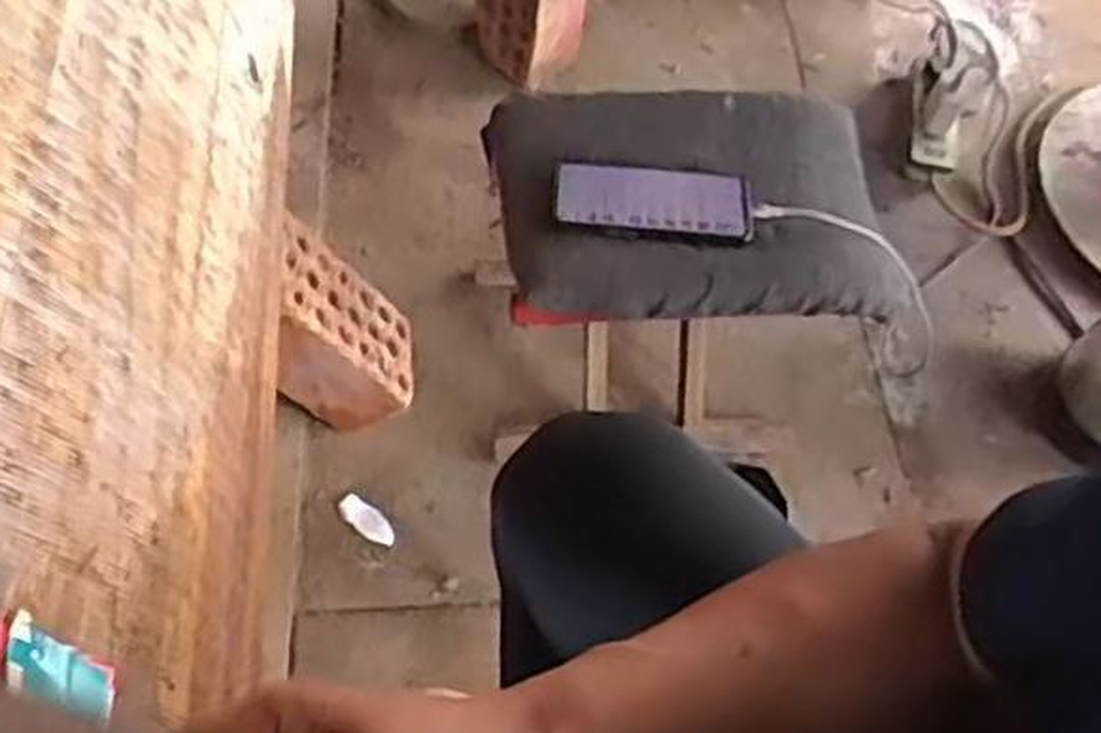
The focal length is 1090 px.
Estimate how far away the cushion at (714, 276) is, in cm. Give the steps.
Edges: (501, 206), (875, 211)
True span ≈ 31.5 cm
Apparent span = √((875 - 501)² + (211 - 206)²) = 374 px
Depth = focal length × true span / apparent span = 1090 × 31.5 / 374 = 91.8 cm
